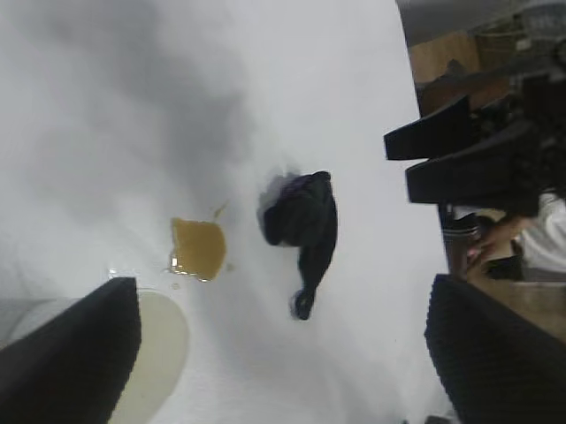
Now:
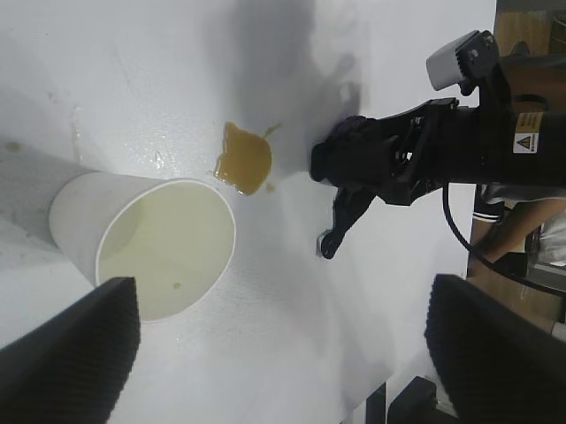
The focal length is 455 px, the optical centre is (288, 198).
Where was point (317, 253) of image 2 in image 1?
[293, 316]
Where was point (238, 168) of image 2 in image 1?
[193, 257]
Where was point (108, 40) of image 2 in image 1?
[37, 176]
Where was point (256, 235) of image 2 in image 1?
[227, 316]
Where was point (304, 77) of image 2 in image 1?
[238, 156]
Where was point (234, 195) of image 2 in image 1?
[196, 284]
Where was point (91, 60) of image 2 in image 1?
[24, 199]
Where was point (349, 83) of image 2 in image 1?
[284, 150]
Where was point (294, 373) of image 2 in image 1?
out of view
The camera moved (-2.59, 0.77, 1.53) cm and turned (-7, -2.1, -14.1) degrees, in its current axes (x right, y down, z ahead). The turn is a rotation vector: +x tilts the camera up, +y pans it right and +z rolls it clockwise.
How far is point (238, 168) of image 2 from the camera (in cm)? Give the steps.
Match in image 1: (193, 257)
Lens distortion: small
With the camera's turn undone = (193, 257) rotated by (7, 2.1, 14.1) degrees = (206, 179)
Disparity in x = 206 - 238 = -32 px
Pixels from centre = 206 - 288 = -82 px
Depth = (focal length * move right - pixels from centre * move ahead) / disparity = (455 * (-2.59) - (-82) * 1.53) / (-32) = (-1178.45 - (-125.46)) / (-32) = -1052.99 / (-32) = 32.9 cm
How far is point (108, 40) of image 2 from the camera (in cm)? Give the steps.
Match in image 1: (37, 176)
Lens distortion: small
With the camera's turn undone = (37, 176) rotated by (7, 2.1, 14.1) degrees = (73, 62)
Disparity in x = 73 - 108 = -35 px
Pixels from centre = 73 - 288 = -215 px
Depth = (focal length * move right - pixels from centre * move ahead) / disparity = (455 * (-2.59) - (-215) * 1.53) / (-35) = (-1178.45 - (-328.95)) / (-35) = -849.5 / (-35) = 24.3 cm
